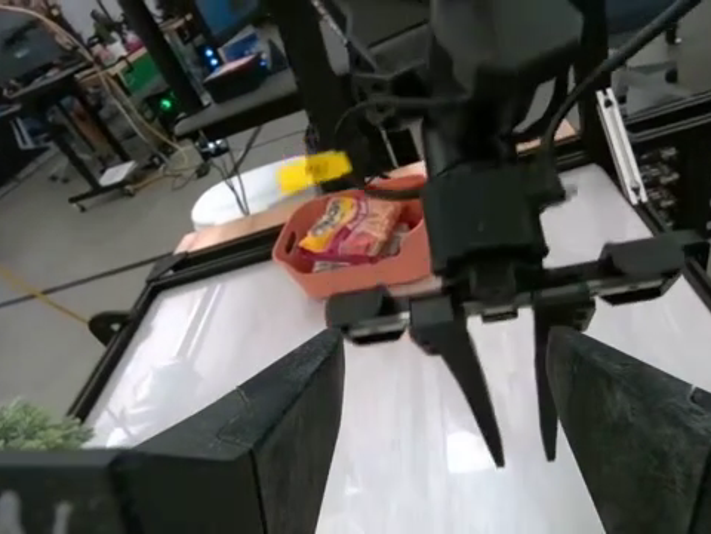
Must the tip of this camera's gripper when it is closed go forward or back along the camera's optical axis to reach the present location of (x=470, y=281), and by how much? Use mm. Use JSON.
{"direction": "forward", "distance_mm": 133}

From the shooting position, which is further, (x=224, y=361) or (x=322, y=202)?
(x=322, y=202)

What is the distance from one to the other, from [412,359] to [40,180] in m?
6.29

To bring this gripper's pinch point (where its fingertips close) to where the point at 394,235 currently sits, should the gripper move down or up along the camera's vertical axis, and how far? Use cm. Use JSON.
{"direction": "up", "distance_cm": 6.0}

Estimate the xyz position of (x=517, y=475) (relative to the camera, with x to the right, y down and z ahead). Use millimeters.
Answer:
(128, 164, 365)

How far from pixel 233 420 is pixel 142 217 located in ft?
13.39

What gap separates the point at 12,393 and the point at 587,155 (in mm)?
2890

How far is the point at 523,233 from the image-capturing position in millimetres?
224

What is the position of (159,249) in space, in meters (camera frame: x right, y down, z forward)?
(-1.255, -0.109, 3.232)

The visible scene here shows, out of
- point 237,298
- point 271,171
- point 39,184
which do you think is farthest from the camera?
point 39,184

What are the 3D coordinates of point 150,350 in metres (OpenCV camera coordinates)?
(-0.289, 0.119, 0.710)

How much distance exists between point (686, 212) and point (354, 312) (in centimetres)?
65.1

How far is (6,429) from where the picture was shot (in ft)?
1.55

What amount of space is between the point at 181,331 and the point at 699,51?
305.4cm

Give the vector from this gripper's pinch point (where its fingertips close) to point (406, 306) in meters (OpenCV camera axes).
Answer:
(0.007, 0.001, 0.151)

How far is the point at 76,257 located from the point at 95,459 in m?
4.17

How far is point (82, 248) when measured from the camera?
12.396ft

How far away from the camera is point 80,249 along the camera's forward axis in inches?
148.16

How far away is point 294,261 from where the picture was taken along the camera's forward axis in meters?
0.64

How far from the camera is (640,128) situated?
0.65 metres

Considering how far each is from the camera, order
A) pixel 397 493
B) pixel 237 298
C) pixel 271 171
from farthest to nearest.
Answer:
pixel 271 171 > pixel 237 298 > pixel 397 493

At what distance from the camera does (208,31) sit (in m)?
0.93

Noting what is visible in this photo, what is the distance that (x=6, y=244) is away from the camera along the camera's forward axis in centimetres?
453.1

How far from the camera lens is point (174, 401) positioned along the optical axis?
1.984 feet

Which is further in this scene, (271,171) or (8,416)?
(271,171)

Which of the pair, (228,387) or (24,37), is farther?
(24,37)

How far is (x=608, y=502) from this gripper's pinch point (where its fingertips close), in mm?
43
